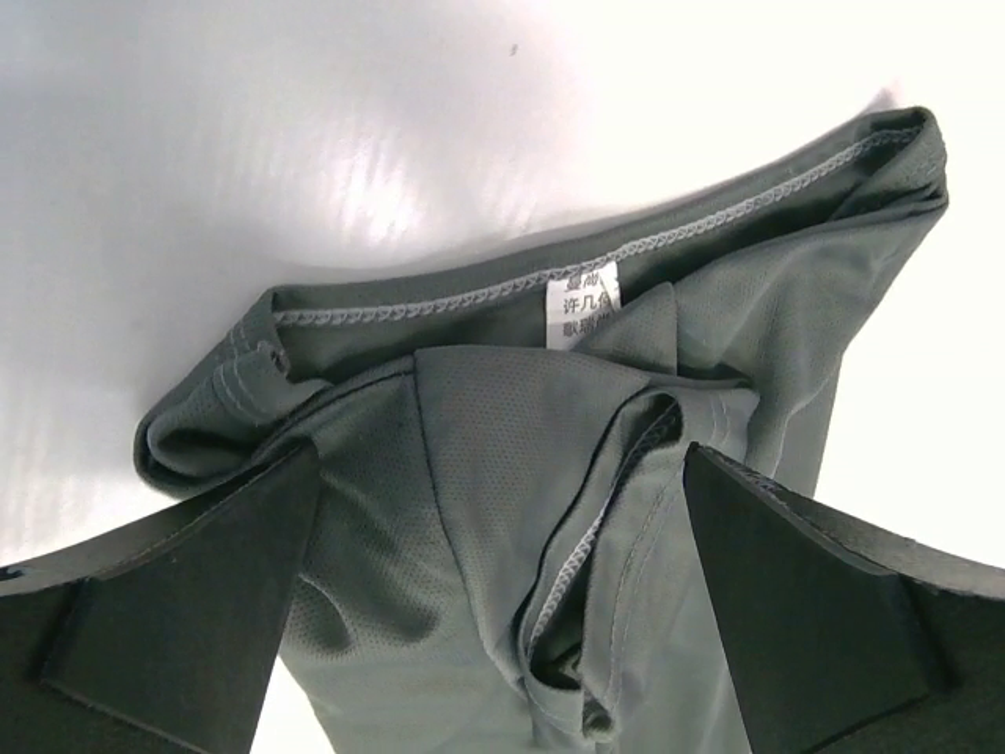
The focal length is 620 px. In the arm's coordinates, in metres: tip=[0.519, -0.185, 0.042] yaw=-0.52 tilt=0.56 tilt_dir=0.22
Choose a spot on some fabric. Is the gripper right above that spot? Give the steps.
Fabric: pixel (504, 597)
Spot straight below the gripper: (497, 462)
Error right in the picture ≈ -0.004 m
Error up in the picture ≈ -0.033 m
Picture right, in the arm's axes = (cos(yaw), sin(yaw)) = (cos(-0.52), sin(-0.52)) = (0.868, -0.497)
Picture up, in the arm's axes = (-sin(yaw), cos(yaw)) = (0.497, 0.868)
Move = error right * picture right + error up * picture up = -0.004 * (0.868, -0.497) + (-0.033) * (0.497, 0.868) = (-0.020, -0.027) m
Target = tip + move = (0.519, -0.185) + (-0.020, -0.027) = (0.499, -0.212) m
Length of the move = sqrt((-0.020)^2 + (-0.027)^2) = 0.034 m
Lined up (within 0.02 m)? 0.034 >= 0.02, so no
